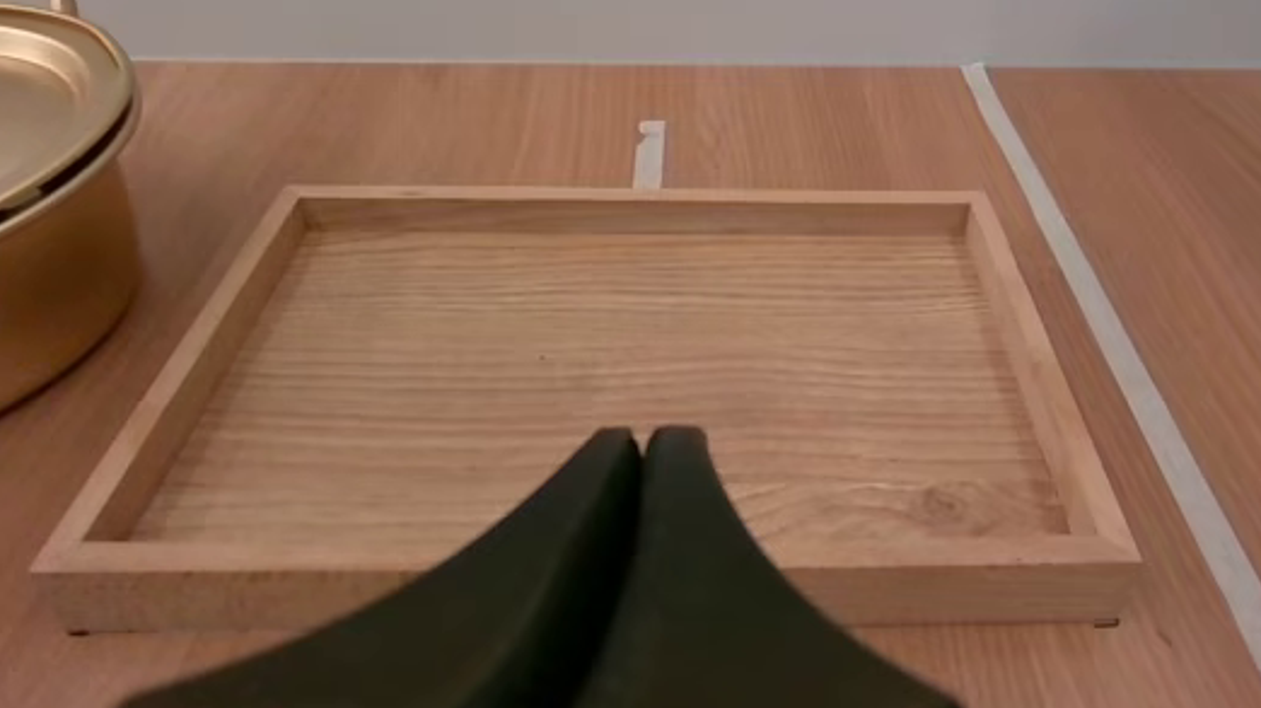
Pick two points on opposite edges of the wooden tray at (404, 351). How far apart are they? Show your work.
Real size ≈ 26.0 cm
Edge pixels: (137, 409), (1072, 400)
Size in the image = √((1072 - 137)² + (409 - 400)²) = 935 px
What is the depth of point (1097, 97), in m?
0.471
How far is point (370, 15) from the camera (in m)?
0.464
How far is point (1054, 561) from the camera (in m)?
0.226
